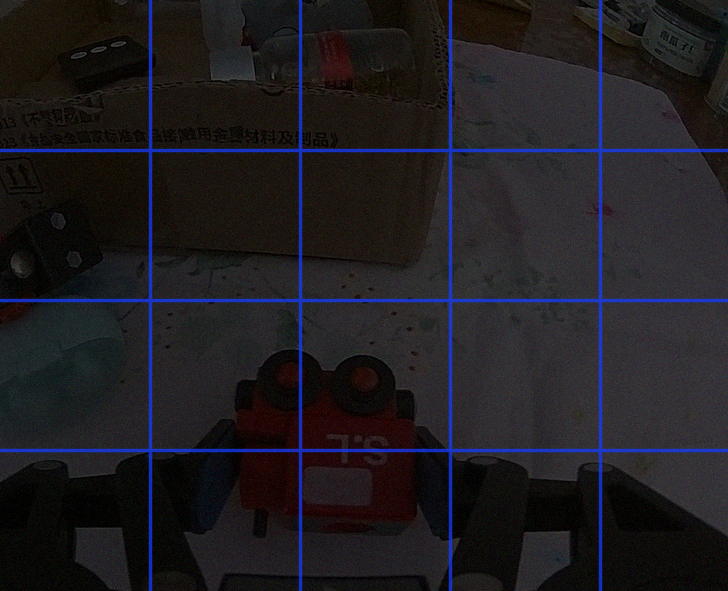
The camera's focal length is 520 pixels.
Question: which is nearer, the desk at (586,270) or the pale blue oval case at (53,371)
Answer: The pale blue oval case.

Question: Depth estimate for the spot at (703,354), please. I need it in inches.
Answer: ~7.9 in.

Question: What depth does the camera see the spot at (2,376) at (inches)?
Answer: ~5.6 in.

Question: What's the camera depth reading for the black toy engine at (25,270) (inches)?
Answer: ~5.8 in.

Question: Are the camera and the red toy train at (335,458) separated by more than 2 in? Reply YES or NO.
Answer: YES.

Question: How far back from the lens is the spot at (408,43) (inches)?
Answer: ~8.6 in.

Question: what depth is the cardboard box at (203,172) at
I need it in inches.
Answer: ~6.7 in.

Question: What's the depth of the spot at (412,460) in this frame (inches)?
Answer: ~4.7 in.

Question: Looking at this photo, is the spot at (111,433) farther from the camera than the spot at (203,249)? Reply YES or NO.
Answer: NO.

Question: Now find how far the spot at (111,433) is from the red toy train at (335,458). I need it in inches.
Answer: ~3.4 in.

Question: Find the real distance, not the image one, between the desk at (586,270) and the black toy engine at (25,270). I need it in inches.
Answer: ~9.0 in.

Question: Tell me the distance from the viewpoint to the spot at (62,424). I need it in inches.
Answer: ~6.0 in.

